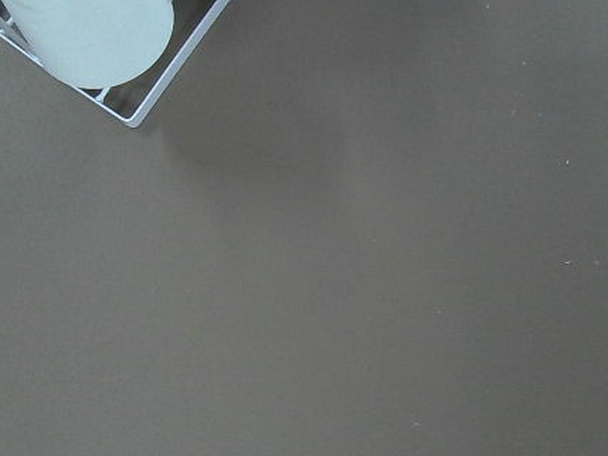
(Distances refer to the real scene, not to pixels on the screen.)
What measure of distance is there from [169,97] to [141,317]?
14.6 cm

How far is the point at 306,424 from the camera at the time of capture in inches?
16.17

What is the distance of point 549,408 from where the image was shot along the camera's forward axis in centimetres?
40.7

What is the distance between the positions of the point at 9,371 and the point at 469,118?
0.339 m

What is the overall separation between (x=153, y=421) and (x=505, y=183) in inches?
10.70

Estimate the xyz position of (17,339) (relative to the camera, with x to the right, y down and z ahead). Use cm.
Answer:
(-18.3, 7.1, 42.4)

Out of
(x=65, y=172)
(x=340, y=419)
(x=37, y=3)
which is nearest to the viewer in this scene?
(x=37, y=3)

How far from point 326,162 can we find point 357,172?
0.070 ft

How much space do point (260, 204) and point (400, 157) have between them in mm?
97

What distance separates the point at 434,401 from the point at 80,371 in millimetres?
225

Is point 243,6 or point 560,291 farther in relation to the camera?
point 243,6

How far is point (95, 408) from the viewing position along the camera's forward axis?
416 millimetres

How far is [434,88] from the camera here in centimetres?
43.7

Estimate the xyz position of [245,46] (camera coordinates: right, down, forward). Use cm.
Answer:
(-3.9, -12.1, 44.5)

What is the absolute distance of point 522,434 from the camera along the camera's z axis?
0.405 metres

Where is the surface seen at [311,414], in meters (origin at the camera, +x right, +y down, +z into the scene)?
(0.005, 0.117, 0.412)

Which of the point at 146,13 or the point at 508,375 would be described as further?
the point at 508,375

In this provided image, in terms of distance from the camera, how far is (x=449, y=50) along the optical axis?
441mm

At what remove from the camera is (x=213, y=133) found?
1.437ft

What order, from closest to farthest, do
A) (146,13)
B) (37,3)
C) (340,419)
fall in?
(37,3) < (146,13) < (340,419)

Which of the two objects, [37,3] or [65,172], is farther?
[65,172]

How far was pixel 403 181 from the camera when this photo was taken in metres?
0.430

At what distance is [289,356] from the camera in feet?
1.368
